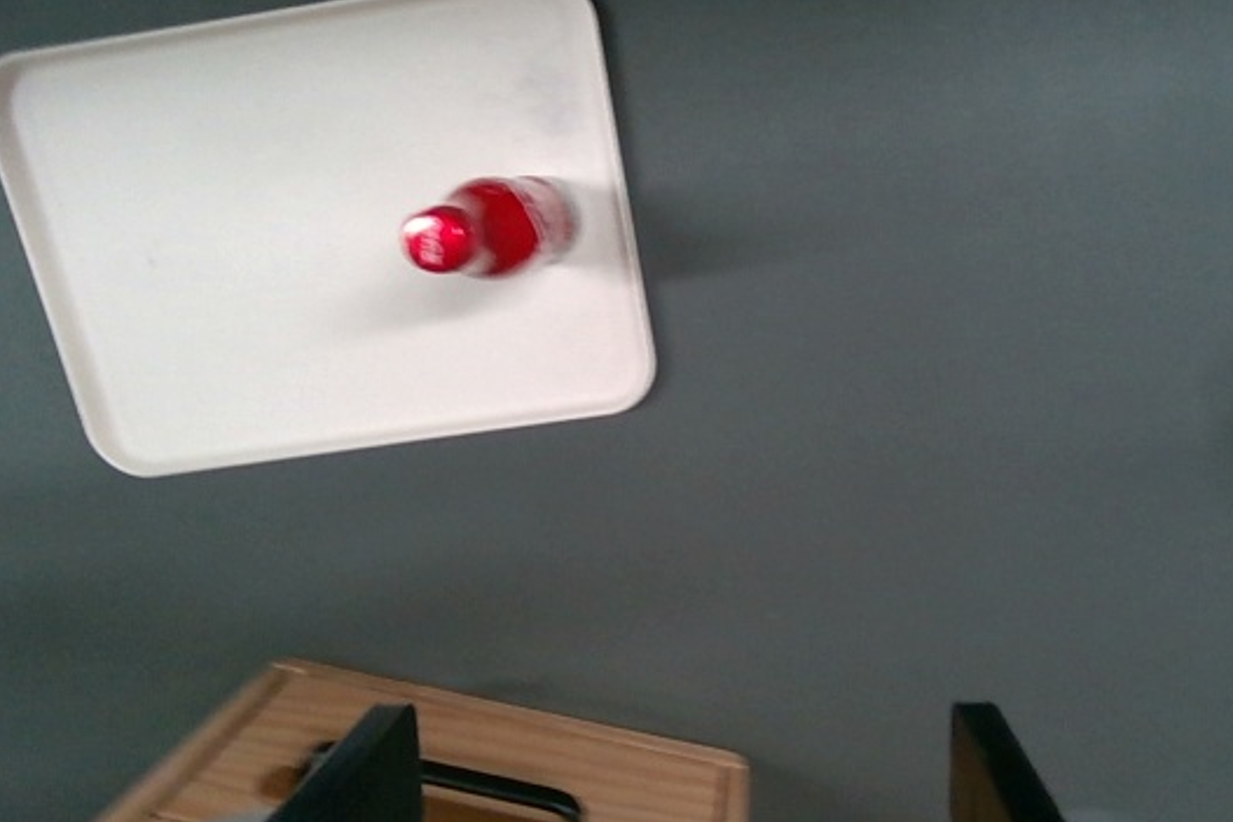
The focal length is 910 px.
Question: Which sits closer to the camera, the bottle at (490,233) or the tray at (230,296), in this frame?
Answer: The bottle is closest.

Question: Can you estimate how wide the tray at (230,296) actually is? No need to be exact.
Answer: It's about 27 cm across.

